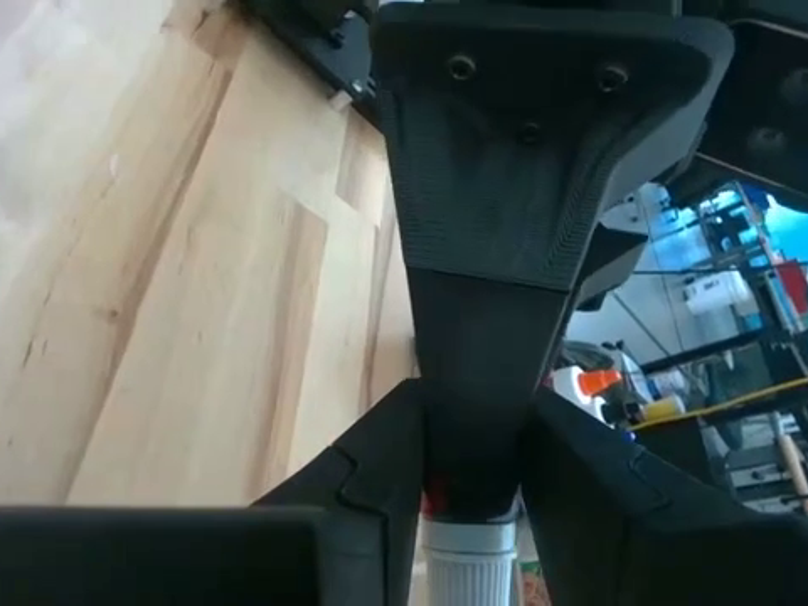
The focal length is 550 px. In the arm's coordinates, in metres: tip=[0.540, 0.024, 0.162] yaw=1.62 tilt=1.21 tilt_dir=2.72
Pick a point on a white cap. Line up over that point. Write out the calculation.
White cap: at (468, 547)
Where the gripper would land: (97, 532)
Offset right in the image ≈ 0.001 m
Offset up in the image ≈ -0.027 m
Image right, in the arm's axes = (cos(yaw), sin(yaw)) = (cos(1.62), sin(1.62)) = (-0.049, 0.999)
Image up, in the arm's axes = (-sin(yaw), cos(yaw)) = (-0.999, -0.049)
Move = offset right · image right + offset up · image up = 0.001 · (-0.049, 0.999) + (-0.027) · (-0.999, -0.049) = (0.027, 0.002) m
Target = tip + move = (0.540, 0.024) + (0.027, 0.002) = (0.567, 0.026) m
Length of the move = √(0.027² + 0.002²) = 0.027 m
Lined up already (within 0.02 m)? 0.027 ≥ 0.02, so no
